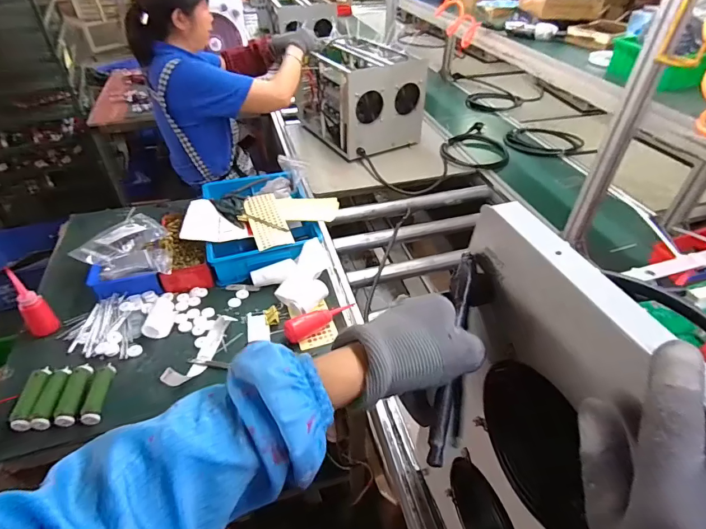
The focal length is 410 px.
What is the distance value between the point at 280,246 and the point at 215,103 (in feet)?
2.135

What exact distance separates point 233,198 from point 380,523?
1.099 meters

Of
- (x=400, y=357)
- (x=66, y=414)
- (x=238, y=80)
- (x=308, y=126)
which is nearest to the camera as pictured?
(x=400, y=357)

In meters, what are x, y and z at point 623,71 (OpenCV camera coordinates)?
(0.623, -0.443, 0.954)

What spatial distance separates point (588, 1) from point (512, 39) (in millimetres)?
218

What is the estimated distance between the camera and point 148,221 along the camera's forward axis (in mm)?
1074

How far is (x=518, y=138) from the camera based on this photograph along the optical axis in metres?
1.704

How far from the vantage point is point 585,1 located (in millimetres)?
1217

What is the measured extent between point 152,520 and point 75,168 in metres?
2.645

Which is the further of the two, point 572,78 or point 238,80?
point 238,80

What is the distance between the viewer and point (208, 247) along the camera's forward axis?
98.3 centimetres

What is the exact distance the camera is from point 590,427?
0.736 feet

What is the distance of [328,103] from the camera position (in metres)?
1.555

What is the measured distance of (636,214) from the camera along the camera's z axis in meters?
1.232

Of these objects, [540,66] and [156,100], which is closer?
[540,66]

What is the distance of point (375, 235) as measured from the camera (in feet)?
4.028

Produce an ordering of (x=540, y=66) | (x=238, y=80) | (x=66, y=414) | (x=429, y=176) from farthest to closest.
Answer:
(x=429, y=176) > (x=238, y=80) > (x=540, y=66) > (x=66, y=414)

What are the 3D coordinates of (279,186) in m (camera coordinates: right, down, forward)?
(-0.218, -0.229, 1.203)

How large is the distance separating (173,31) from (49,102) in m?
1.384

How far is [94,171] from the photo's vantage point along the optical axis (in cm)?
236.7

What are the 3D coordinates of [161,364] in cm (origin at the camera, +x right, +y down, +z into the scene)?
(-38.7, 20.1, 81.2)

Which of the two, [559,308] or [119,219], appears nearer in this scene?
[559,308]

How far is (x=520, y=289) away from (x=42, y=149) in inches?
105.49
